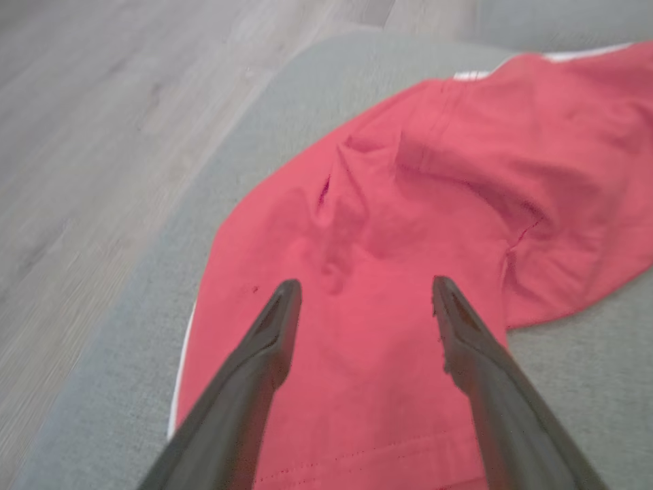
What depth would a depth sensor at the camera report for the spot at pixel (126,373) in meters? Digits only.
=> 0.167
How much distance separates the camera from the spot at pixel (584,364) in meters? Digits only.
=> 0.131
Depth estimate for the spot at pixel (616,160), please. (in meters) Digits only.
=> 0.156
How far apart are the spot at pixel (584,364) and the spot at pixel (145,69) in real space, point to point in meters? Digits only.
=> 1.143
What's the distance to the spot at pixel (614,204) from the camera position in meters? Digits only.
=> 0.139
